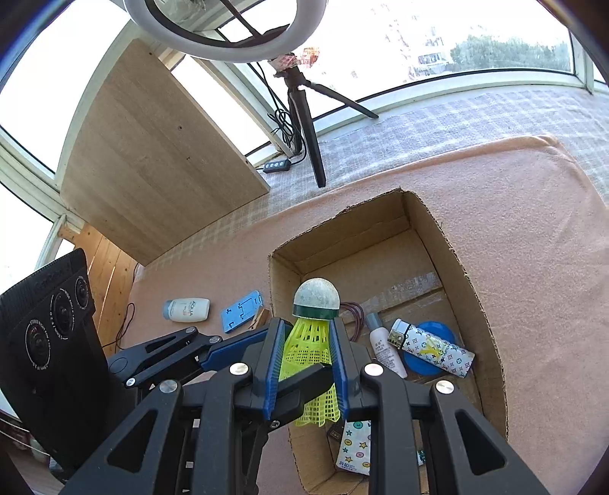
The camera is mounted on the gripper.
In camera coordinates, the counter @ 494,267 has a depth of 18 cm.
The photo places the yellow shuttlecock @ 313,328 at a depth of 12 cm.
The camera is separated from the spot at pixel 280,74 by 25 cm.
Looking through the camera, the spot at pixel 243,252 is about 39 cm away.
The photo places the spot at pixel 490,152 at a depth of 22 cm.
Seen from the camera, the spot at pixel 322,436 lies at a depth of 19 cm.
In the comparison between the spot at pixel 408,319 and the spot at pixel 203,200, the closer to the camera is the spot at pixel 408,319.
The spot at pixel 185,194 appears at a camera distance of 43 cm.
